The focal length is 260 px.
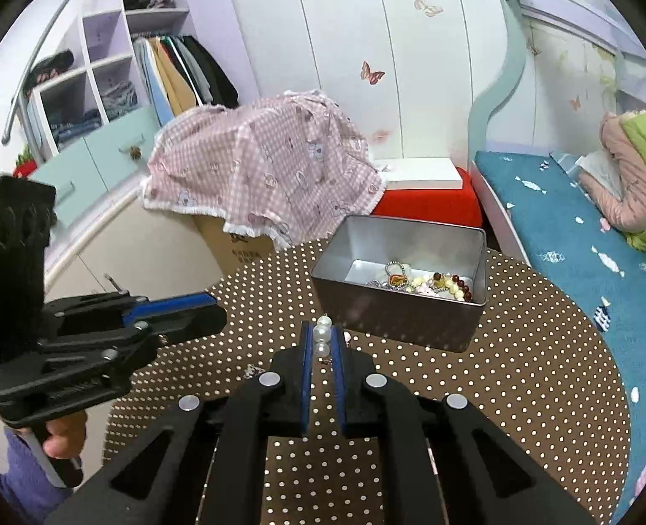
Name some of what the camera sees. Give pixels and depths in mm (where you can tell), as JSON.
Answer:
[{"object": "metal tin", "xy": [405, 315], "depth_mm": 196}, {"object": "polka-dot table", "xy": [531, 370], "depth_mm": 161}, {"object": "short pearl strand", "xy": [322, 334]}]

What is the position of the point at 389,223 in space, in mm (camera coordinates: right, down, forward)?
(67, -39, 255)

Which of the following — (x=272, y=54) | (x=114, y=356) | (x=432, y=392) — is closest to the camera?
(x=114, y=356)

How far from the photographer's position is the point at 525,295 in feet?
0.717

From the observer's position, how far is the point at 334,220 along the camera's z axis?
1152 millimetres

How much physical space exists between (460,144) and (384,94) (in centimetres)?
48.6

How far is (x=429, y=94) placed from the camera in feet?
3.432

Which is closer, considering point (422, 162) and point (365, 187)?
point (365, 187)

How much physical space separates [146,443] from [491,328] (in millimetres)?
264

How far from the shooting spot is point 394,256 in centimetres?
28.3

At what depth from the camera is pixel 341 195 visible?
3.743 ft

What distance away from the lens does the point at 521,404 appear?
0.471 ft

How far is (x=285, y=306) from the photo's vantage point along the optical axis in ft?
0.938

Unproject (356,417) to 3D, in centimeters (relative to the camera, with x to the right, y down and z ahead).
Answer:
(1.0, 4.6, 6.8)

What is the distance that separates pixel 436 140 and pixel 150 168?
137.2 centimetres

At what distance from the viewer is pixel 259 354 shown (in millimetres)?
244

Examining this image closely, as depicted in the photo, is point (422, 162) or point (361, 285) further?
point (422, 162)

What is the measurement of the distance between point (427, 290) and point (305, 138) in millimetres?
893
